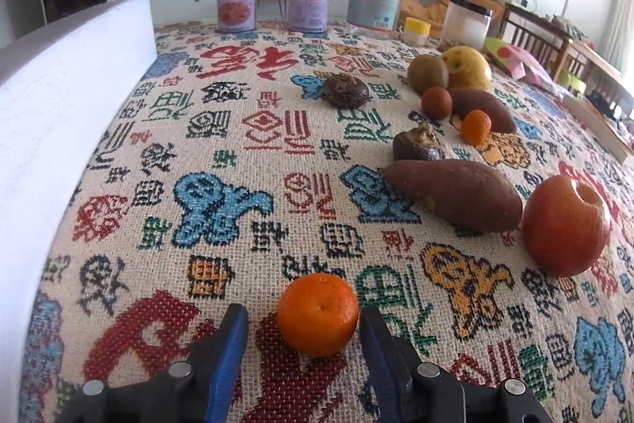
Q: Which way, right or left in the image, would the sweet potato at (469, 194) be shoved if the tangerine at (317, 307) were pushed straight into it?
A: right
Q: Imagine wiping the image blank with a sideways stroke beginning at the left border. Does the red apple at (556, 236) vanish ahead of the centre point?
A: no
Q: Does nudging the tangerine at (317, 307) on its right side, as the camera sees it, move it farther or closer, relative to the sweet potato?
A: farther
Q: After the wrist spins the camera 180 degrees about its viewing axis, where does the red apple appear, left or right?
A: left
Q: Cropping away the upper part of the picture bit by bit, which of the tangerine at (317, 307) or the red apple is the last to remain?
A: the tangerine
Q: Suppose a cable pulls the yellow fruit at (469, 70) and the red apple toward the lens at the same speed. Does the yellow fruit at (469, 70) arrive first?
A: no
